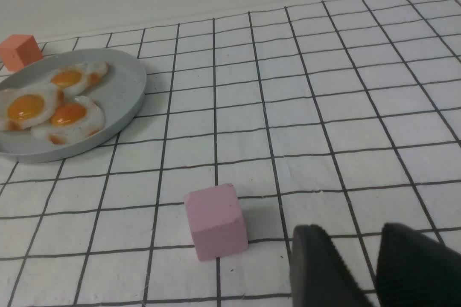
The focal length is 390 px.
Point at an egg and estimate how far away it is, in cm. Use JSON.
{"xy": [19, 108], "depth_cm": 40.4}
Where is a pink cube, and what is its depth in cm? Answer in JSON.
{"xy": [213, 208], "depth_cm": 24.8}
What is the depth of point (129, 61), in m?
0.456
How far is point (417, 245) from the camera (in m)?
0.092
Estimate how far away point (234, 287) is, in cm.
24.7
